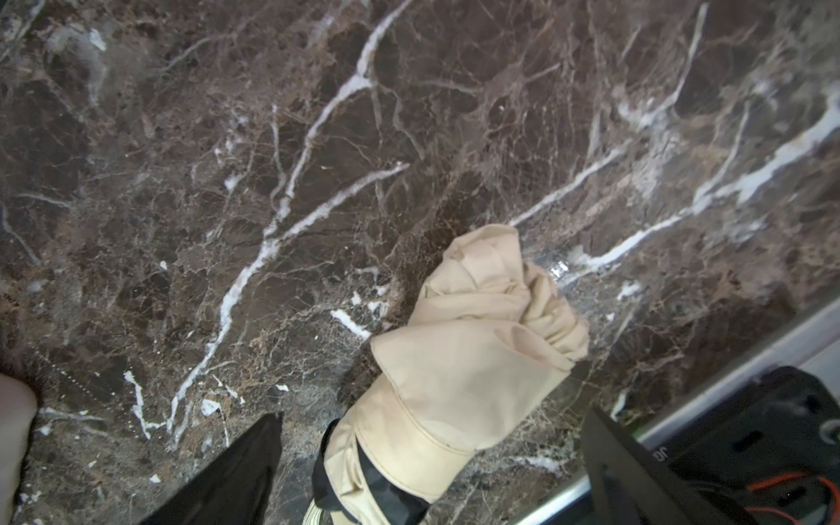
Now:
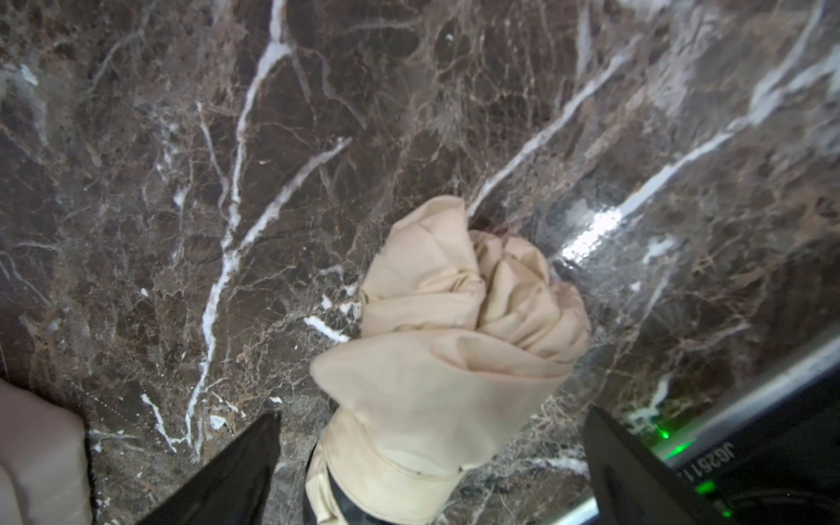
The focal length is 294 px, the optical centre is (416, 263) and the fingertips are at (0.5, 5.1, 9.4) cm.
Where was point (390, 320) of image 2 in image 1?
[453, 311]
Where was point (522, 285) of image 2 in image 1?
[554, 297]
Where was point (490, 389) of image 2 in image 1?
[527, 372]
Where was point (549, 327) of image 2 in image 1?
[568, 330]
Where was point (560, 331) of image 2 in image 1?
[575, 334]
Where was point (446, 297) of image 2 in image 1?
[503, 297]
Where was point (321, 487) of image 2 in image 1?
[349, 461]
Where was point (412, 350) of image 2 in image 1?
[476, 333]
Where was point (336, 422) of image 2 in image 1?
[368, 402]
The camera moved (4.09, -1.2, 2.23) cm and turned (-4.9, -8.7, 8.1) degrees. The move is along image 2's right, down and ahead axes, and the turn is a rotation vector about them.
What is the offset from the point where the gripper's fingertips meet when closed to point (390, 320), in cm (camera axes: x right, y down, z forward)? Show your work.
In image 1: (453, 311)
Lens distortion: small
Corrected for the turn = (453, 311) rotated by (4.9, 8.7, -8.1) degrees = (504, 278)
Parallax in x = 504 - 390 = 114 px
Pixels from centre = 504 - 416 = 88 px
Depth = (focal length * move right - pixels from centre * move ahead) / parallax = (294 * 4.09 - 88 * 2.23) / 114 = (1202.46 - 196.24) / 114 = 1006.22 / 114 = 8.8 cm
Right of the camera = (x - centre x) * depth / focal length = (390 - 416) * 8.8 / 294 = -0.8 cm
Down from the camera = (y - centre y) * depth / focal length = (320 - 263) * 8.8 / 294 = 1.7 cm
From the fingertips = (right, down, depth) - fingertips = (-0.8, 1.7, 8.8) - (0.5, 5.1, 9.4) = (-1.3, -3.4, -0.6) cm
Between the fingers? no
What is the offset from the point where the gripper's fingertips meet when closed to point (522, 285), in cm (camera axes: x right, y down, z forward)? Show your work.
In image 1: (554, 297)
Lens distortion: small
Corrected for the turn = (554, 297) rotated by (4.9, 8.7, -8.1) degrees = (614, 249)
Parallax in x = 614 - 522 = 92 px
Pixels from centre = 614 - 416 = 198 px
Depth = (focal length * move right - pixels from centre * move ahead) / parallax = (294 * 4.09 - 198 * 2.23) / 92 = (1202.46 - 441.54) / 92 = 760.92 / 92 = 8.3 cm
Right of the camera = (x - centre x) * depth / focal length = (522 - 416) * 8.3 / 294 = 3.0 cm
Down from the camera = (y - centre y) * depth / focal length = (285 - 263) * 8.3 / 294 = 0.6 cm
From the fingertips = (right, down, depth) - fingertips = (3.0, 0.6, 8.3) - (0.5, 5.1, 9.4) = (2.5, -4.5, -1.1) cm
Between the fingers? no
